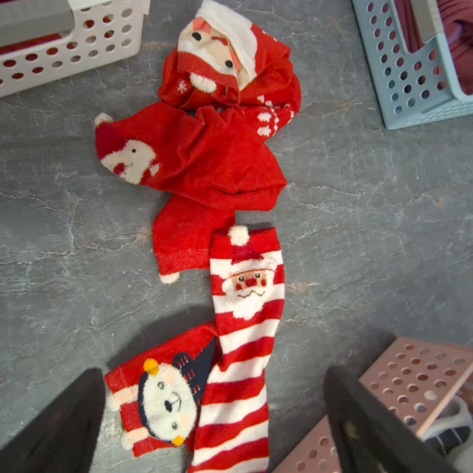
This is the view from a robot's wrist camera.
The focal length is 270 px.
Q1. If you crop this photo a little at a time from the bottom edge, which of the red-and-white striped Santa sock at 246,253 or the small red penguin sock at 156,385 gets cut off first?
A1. The small red penguin sock.

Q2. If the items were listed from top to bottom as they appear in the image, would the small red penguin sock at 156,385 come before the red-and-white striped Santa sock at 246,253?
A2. No.

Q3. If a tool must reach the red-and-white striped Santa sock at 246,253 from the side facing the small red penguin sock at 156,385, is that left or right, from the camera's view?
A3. Left.

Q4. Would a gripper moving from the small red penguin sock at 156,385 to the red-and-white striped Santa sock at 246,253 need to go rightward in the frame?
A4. Yes.

